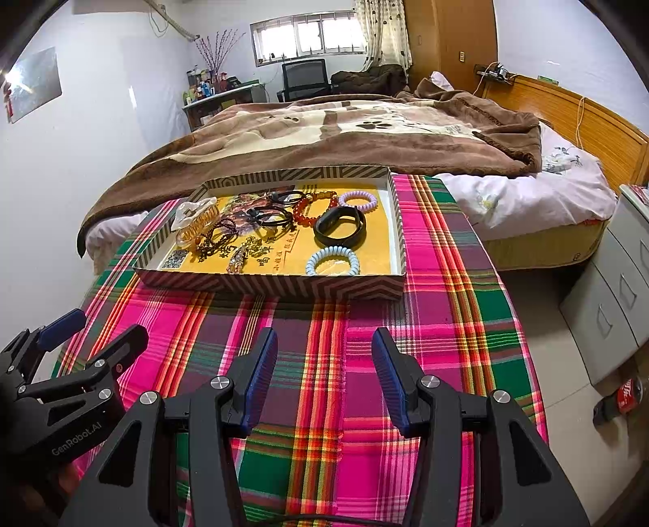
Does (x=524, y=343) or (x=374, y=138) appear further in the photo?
(x=374, y=138)

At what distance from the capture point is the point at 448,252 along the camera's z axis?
0.857ft

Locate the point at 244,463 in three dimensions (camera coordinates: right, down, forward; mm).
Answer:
(-57, 140, 137)

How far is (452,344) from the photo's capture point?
18.6cm

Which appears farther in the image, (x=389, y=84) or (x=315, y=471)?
(x=389, y=84)

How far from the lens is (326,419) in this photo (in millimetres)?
159

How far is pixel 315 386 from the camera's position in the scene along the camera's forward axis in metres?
0.178

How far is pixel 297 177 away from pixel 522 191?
554 mm

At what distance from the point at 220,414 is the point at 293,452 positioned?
0.117 metres

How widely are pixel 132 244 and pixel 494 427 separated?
0.527m

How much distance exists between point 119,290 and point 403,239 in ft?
1.281

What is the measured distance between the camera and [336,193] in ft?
1.158

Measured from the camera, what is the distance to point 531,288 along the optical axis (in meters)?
0.772

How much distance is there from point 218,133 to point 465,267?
103.5 centimetres

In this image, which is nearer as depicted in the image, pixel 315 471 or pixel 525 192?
pixel 315 471

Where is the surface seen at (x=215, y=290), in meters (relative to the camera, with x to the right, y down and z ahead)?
(-0.117, 0.019, 0.254)

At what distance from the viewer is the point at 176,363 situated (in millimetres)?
200

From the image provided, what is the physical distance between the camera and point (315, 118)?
3.027 feet

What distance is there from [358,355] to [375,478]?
0.329 ft

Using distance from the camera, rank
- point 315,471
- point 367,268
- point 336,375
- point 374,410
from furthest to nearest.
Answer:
point 367,268, point 336,375, point 374,410, point 315,471

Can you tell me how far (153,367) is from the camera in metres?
0.196

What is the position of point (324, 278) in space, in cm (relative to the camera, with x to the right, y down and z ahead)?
(0.2, 0.5, 21.2)

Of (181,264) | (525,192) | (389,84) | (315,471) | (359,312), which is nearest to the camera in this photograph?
(315,471)
